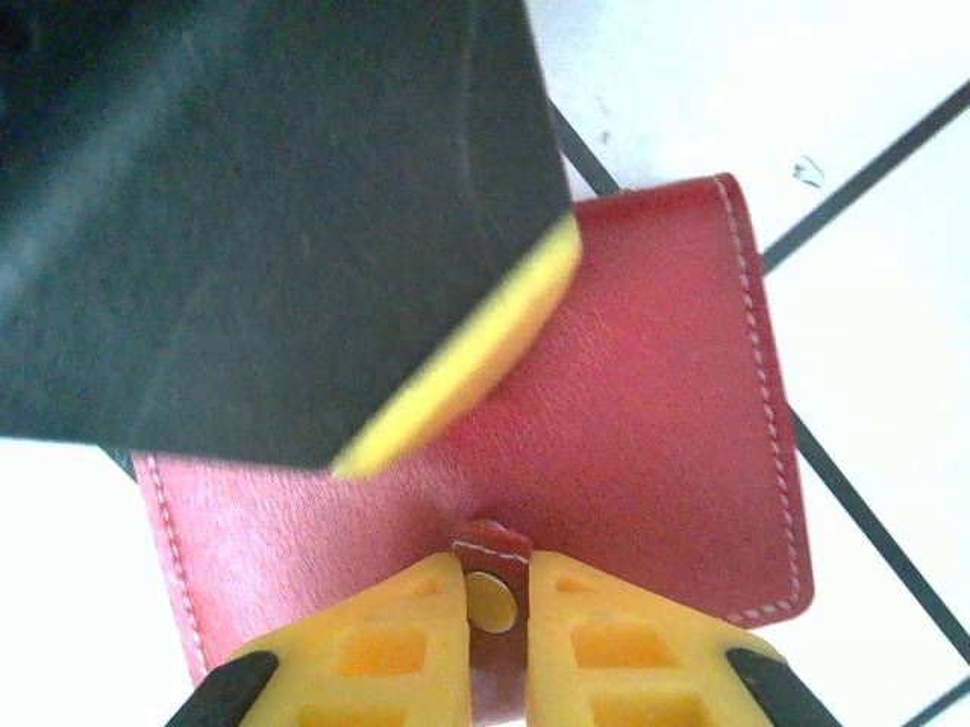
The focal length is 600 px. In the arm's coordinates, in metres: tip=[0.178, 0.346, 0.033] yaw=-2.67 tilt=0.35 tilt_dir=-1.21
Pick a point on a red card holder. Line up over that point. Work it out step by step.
Red card holder: pixel (631, 447)
Spot straight below the gripper: (497, 590)
Error right in the picture ≈ 0.022 m
Error up in the picture ≈ 0.020 m
Picture right, in the arm's axes = (cos(yaw), sin(yaw)) = (cos(-2.67), sin(-2.67)) = (-0.891, -0.454)
Picture up, in the arm's axes = (-sin(yaw), cos(yaw)) = (0.454, -0.891)
Move = error right * picture right + error up * picture up = 0.022 * (-0.891, -0.454) + 0.020 * (0.454, -0.891) = (-0.011, -0.028) m
New position = tip + move = (0.178, 0.346) + (-0.011, -0.028) = (0.167, 0.318) m
Length of the move = sqrt((-0.011)^2 + (-0.028)^2) = 0.030 m
Lined up already (within 0.02 m)? 0.030 >= 0.02, so no
